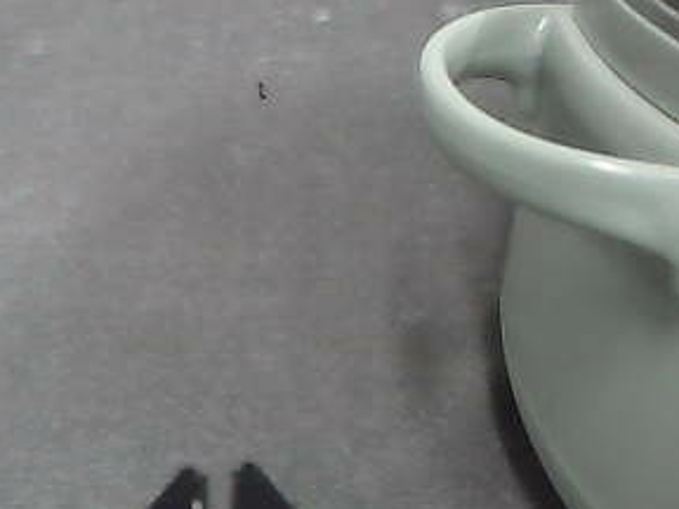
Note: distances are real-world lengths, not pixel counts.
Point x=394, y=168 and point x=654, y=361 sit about 22.4 centimeters from each other.
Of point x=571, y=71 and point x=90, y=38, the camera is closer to point x=571, y=71.
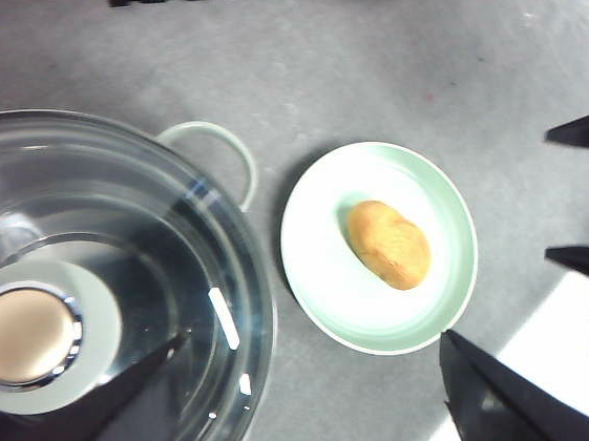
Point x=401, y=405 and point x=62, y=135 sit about 36.4 centimeters from each other.
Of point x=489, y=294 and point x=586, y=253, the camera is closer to point x=586, y=253.
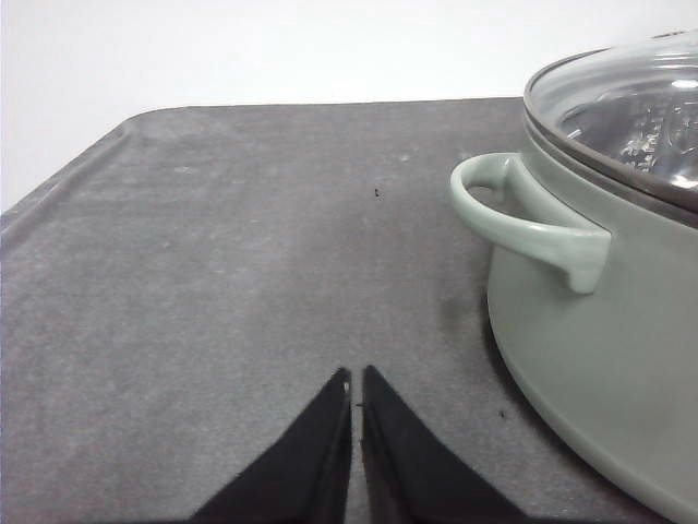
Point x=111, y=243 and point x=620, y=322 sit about 38.7 centimeters from each other.
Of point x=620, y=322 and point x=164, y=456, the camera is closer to point x=620, y=322.
